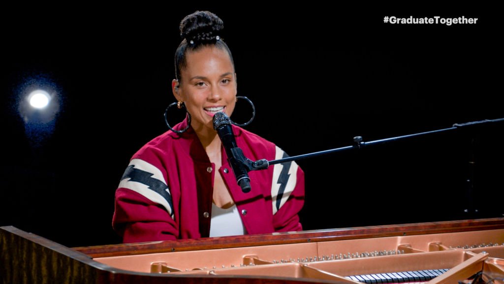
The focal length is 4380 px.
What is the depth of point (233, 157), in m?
9.752
